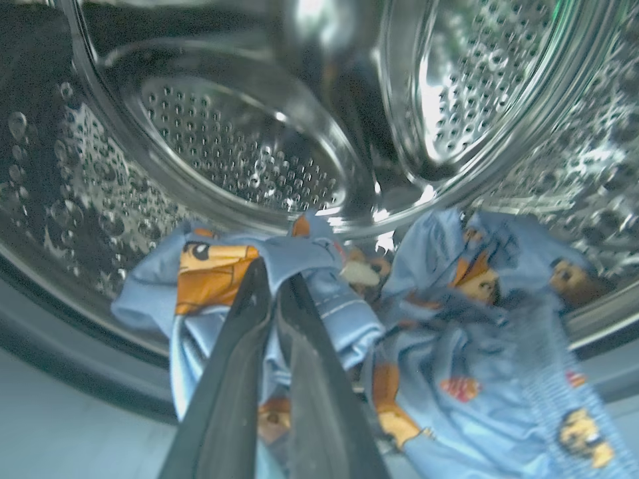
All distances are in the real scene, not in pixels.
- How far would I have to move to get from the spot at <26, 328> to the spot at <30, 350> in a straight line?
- 1.1 cm.
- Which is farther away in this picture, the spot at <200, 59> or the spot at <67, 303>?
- The spot at <200, 59>.
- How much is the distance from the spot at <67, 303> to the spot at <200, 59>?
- 30.4 cm.
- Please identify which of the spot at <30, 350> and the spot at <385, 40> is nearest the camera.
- The spot at <30, 350>.
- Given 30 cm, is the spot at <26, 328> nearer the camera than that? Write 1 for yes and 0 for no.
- 1
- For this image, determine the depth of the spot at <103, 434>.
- 15.2 cm.
